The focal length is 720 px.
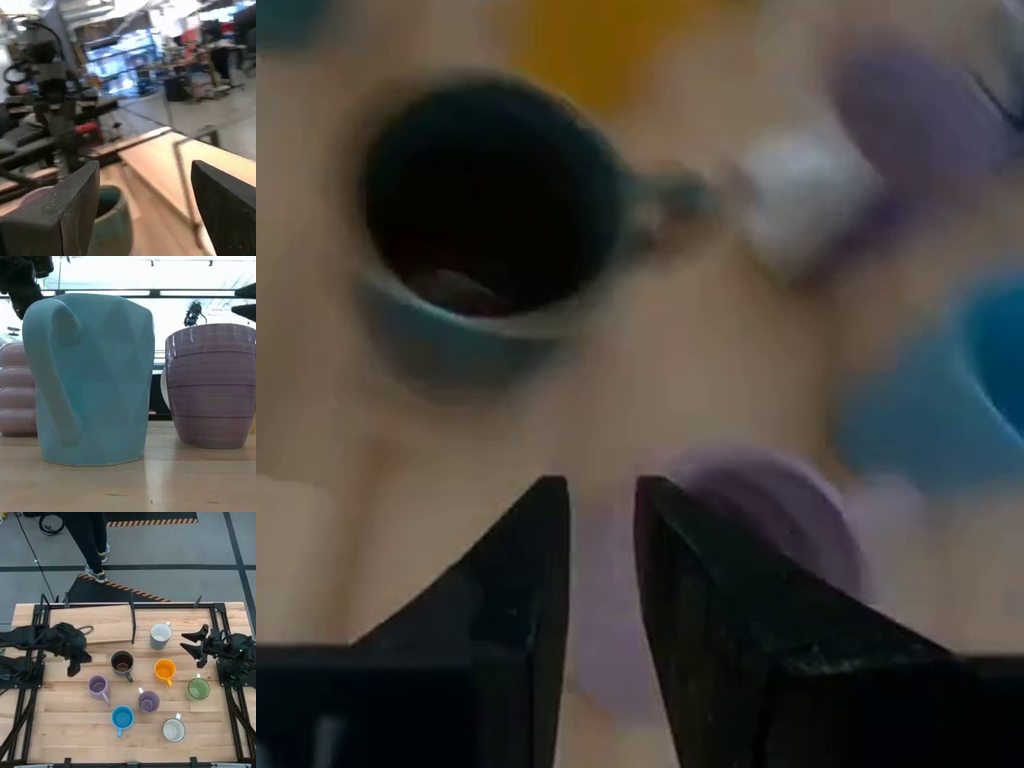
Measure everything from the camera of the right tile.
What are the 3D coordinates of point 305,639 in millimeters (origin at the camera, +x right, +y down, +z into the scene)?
(-124, 95, 251)

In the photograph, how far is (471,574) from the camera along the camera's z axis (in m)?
0.07

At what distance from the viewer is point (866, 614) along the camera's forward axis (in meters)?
0.07

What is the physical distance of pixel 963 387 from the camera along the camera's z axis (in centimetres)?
28.2

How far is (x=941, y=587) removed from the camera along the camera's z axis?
1.172 feet

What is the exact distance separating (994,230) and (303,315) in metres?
0.40

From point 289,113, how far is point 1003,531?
1.340ft

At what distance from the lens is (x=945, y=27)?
523 mm

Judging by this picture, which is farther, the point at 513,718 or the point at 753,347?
the point at 753,347

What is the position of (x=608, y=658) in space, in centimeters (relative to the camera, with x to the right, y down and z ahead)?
(-1.4, 11.2, 28.9)

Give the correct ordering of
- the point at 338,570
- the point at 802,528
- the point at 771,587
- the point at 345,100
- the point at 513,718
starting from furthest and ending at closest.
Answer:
1. the point at 345,100
2. the point at 338,570
3. the point at 802,528
4. the point at 771,587
5. the point at 513,718

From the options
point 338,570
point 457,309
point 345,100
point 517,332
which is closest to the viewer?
point 517,332

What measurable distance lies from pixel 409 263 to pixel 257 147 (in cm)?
9.8

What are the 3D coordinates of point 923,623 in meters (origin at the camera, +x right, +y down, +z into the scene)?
(0.129, 0.111, 0.347)

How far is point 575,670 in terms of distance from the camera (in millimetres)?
282

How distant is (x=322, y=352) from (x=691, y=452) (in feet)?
0.56

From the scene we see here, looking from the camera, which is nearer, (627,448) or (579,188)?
(579,188)

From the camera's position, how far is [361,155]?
0.741 ft

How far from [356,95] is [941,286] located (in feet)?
1.10

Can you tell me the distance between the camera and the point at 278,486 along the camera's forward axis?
10.47 inches

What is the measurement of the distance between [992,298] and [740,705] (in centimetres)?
30.1

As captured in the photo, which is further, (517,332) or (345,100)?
(345,100)

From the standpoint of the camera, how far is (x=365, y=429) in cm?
28.6
